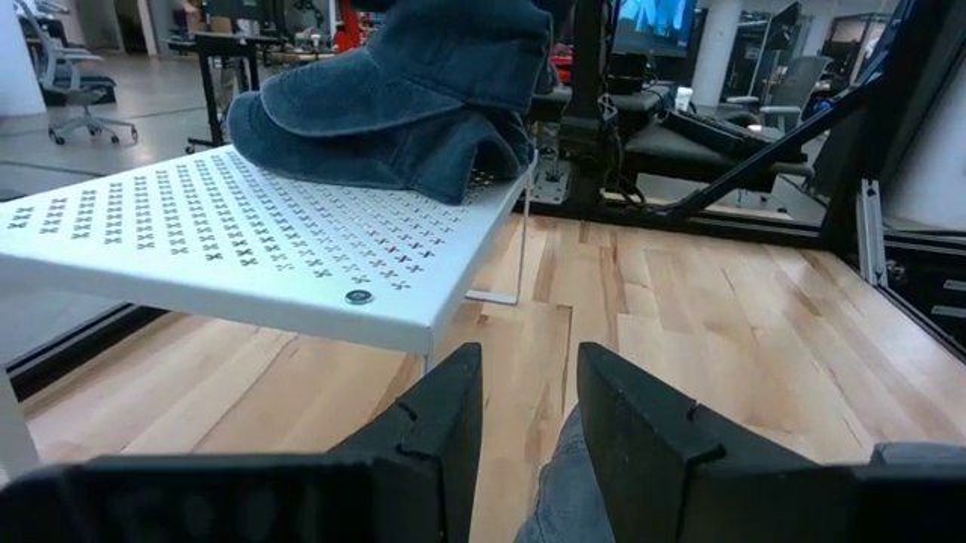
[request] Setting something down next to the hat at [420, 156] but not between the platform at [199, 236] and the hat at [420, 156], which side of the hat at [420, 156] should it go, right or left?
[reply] right
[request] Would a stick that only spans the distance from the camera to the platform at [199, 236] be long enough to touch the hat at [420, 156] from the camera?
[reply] no
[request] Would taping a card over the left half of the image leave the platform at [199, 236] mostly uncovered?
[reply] no
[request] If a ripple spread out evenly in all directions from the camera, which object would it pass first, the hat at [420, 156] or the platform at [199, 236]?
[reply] the platform
